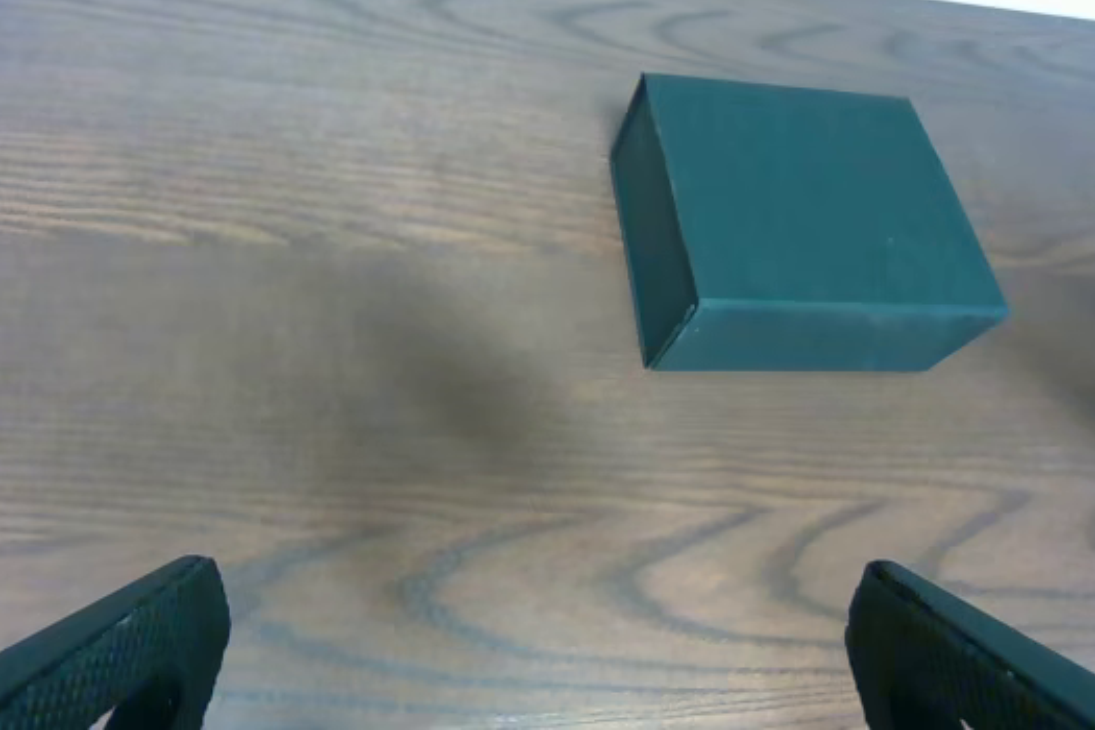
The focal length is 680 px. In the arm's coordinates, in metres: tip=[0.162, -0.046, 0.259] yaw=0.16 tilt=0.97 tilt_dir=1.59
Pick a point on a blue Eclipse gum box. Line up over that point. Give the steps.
Blue Eclipse gum box: pixel (804, 251)
Spot straight below the gripper: (421, 682)
Error right in the picture ≈ 0.195 m
Error up in the picture ≈ 0.223 m
Picture right, in the arm's axes = (cos(yaw), sin(yaw)) = (cos(0.16), sin(0.16)) = (0.987, 0.159)
Picture up, in the arm's axes = (-sin(yaw), cos(yaw)) = (-0.159, 0.987)
Move = error right · picture right + error up · picture up = 0.195 · (0.987, 0.159) + 0.223 · (-0.159, 0.987) = (0.157, 0.251) m
Target = tip + move = (0.162, -0.046) + (0.157, 0.251) = (0.319, 0.205) m
Length of the move = √(0.157² + 0.251²) = 0.296 m
Lined up before the move (within 0.02 m)? 0.296 ≥ 0.02, so no
